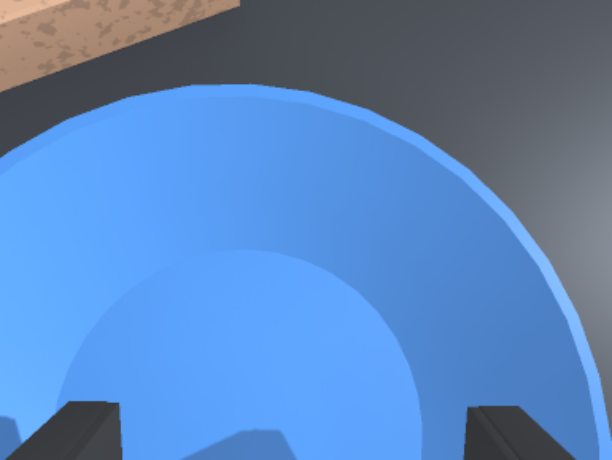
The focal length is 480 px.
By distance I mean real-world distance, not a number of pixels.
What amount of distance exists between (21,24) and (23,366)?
7.8cm

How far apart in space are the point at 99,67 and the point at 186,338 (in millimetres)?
78

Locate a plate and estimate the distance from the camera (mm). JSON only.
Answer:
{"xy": [231, 328], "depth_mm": 119}

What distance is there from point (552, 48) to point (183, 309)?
0.135 meters

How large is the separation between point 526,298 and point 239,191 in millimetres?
72

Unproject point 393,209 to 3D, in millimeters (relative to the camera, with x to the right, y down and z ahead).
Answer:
(21, -5, 120)

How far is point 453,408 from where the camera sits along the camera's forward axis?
0.119 meters

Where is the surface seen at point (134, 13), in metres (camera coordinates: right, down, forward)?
(-0.044, -0.055, 0.124)

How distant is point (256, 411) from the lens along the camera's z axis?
11.5 cm

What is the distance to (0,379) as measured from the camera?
0.103 m

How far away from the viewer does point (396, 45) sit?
148mm

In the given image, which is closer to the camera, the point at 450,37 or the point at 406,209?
the point at 406,209

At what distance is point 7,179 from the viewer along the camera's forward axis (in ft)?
0.328

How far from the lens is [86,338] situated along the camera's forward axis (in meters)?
0.113

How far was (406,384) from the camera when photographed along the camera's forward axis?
0.400 ft

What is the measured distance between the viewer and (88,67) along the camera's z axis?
132 millimetres
